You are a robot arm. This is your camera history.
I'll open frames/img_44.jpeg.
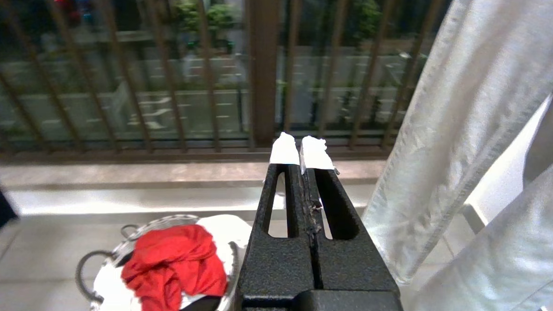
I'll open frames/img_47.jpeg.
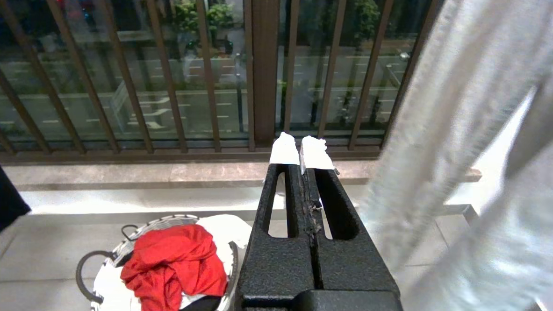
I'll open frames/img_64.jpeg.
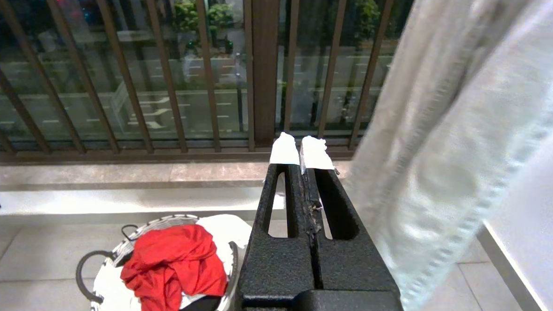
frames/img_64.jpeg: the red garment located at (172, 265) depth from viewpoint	70 centimeters.
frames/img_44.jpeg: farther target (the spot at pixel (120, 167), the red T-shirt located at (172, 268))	The spot at pixel (120, 167).
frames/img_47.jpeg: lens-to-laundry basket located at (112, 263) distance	81 centimeters.
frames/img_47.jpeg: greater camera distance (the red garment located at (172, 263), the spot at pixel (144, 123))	The spot at pixel (144, 123).
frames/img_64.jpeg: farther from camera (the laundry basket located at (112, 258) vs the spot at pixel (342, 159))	The spot at pixel (342, 159).
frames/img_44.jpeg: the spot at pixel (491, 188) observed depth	114 centimeters.
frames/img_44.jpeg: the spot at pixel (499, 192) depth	111 centimeters.
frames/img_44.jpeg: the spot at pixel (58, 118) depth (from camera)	103 centimeters.
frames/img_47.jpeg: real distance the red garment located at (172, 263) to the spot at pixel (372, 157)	79 centimeters.
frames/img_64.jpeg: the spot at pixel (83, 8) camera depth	79 centimeters.
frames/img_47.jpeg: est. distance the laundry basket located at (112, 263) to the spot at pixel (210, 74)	61 centimeters.
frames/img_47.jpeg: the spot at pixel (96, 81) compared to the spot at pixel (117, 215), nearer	The spot at pixel (96, 81).
